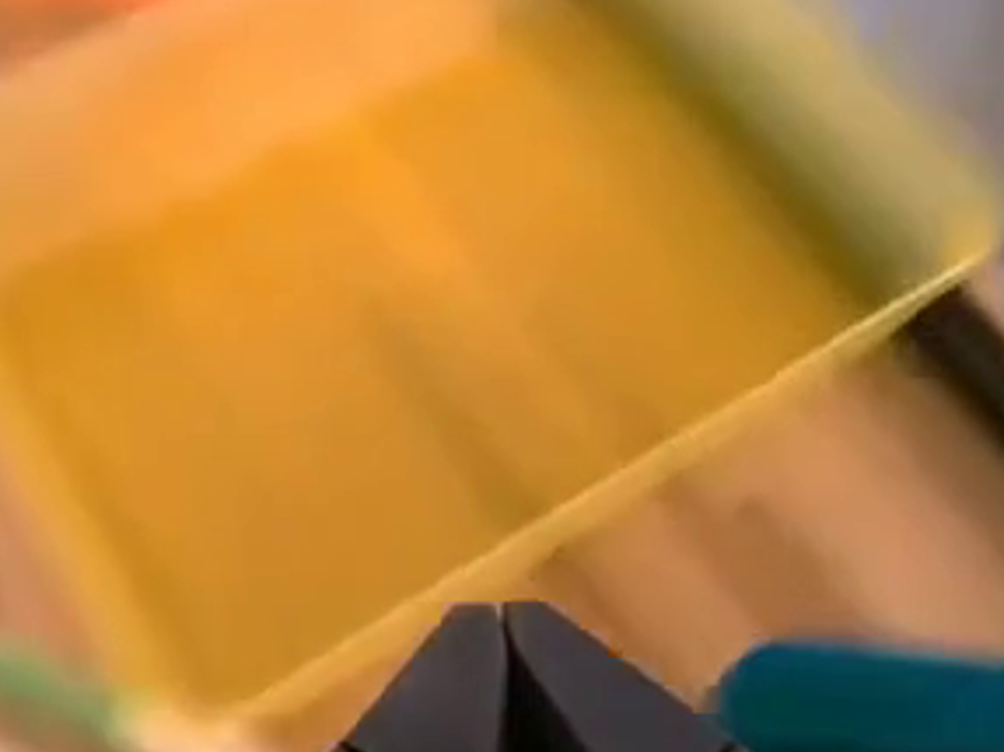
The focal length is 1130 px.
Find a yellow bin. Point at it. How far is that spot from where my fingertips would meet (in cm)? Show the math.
Where the fingertips would meet: pixel (518, 639), depth ≈ 10.9 cm
Yellow bin: pixel (404, 236), depth ≈ 35.9 cm
Ahead = object depth − fingertip depth = 35.9 − 10.9 = 25.0 cm
Right of the fingertips ≈ -1.2 cm
Down from the fingertips ≈ -8.5 cm
Distance = √(ahead² + right² + down²) = √(25.0² + (-1.2)² + (-8.5)²) = 26.4 cm
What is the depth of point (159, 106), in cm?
33.7
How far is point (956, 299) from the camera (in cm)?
33.6
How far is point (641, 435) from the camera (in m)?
0.33
